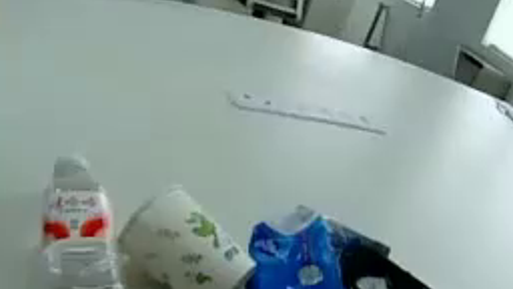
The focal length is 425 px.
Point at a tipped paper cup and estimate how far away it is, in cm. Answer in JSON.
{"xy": [187, 251], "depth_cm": 27.1}
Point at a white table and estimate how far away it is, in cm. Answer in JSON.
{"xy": [415, 145], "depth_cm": 70.7}
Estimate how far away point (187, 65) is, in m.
0.678
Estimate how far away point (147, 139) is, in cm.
46.3
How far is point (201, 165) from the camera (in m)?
0.453
